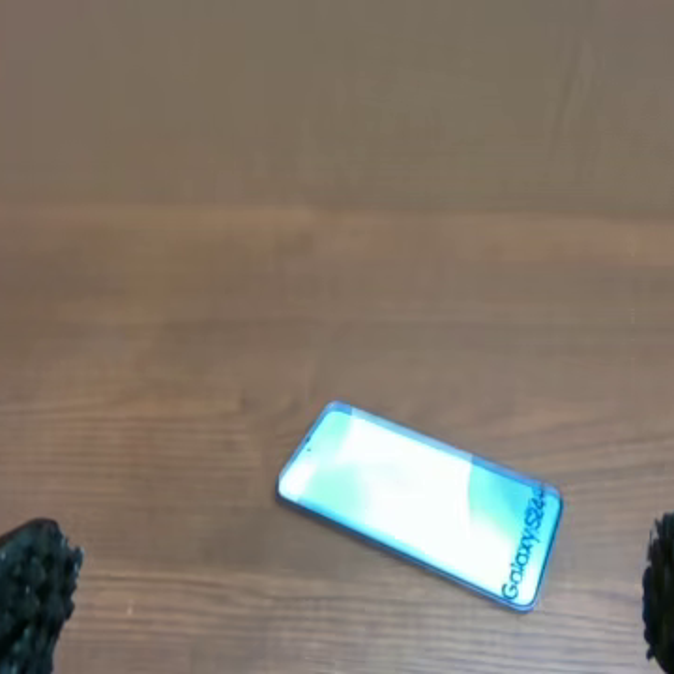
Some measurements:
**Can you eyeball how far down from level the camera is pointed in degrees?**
44

